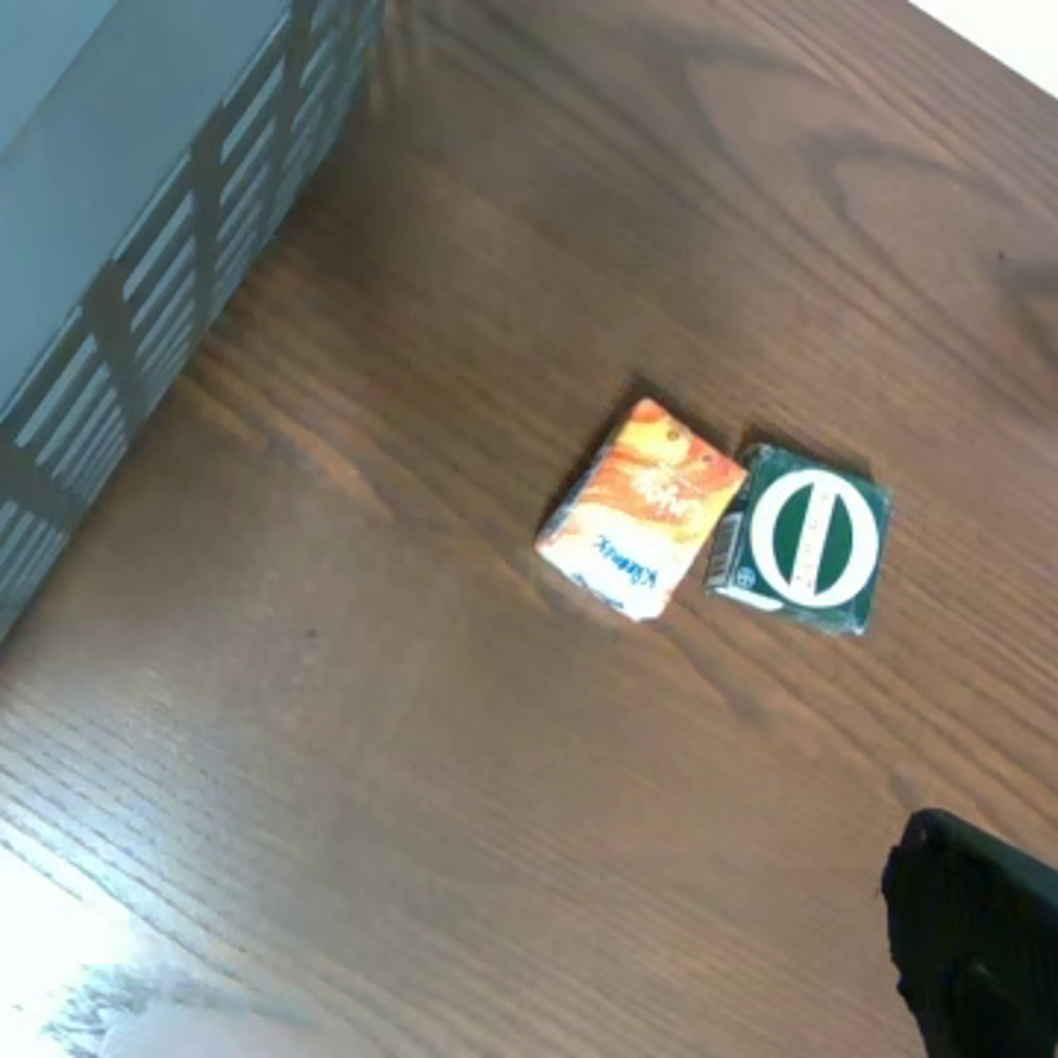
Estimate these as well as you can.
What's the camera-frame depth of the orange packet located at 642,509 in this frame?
37.1 centimeters
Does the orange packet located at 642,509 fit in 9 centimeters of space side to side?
yes
